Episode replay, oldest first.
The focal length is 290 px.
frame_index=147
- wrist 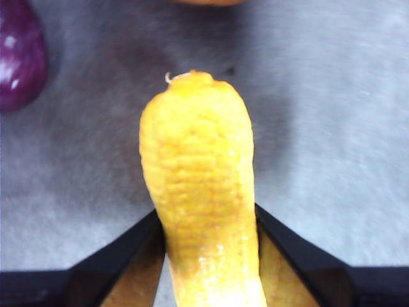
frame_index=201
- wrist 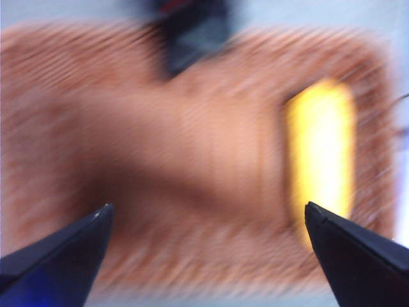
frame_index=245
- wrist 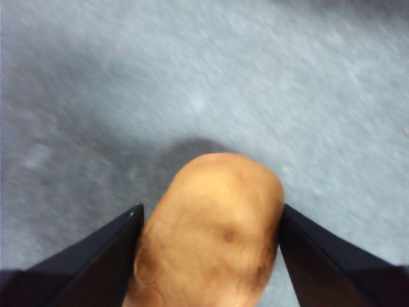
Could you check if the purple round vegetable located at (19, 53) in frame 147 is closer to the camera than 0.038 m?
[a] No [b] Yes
[a]
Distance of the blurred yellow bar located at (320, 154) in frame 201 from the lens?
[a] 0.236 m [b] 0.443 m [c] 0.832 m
[a]
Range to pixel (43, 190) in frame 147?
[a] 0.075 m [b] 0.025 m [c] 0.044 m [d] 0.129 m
[d]
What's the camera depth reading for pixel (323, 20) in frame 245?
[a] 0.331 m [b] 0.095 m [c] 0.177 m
[c]
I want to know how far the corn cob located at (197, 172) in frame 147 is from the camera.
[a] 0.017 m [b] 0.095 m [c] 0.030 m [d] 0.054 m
[b]
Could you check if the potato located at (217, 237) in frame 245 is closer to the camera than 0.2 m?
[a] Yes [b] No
[a]
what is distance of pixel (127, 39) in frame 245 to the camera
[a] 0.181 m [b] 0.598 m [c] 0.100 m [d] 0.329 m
[a]
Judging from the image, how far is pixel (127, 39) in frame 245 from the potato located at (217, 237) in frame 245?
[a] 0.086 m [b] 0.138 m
[b]
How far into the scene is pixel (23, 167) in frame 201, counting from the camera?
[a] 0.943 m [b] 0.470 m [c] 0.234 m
[c]
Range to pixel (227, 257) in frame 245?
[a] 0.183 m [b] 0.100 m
[b]
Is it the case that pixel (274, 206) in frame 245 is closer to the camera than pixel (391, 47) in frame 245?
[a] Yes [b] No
[a]
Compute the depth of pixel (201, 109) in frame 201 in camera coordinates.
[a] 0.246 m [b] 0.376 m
[a]
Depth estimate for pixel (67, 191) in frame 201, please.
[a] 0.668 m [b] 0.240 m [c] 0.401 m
[b]
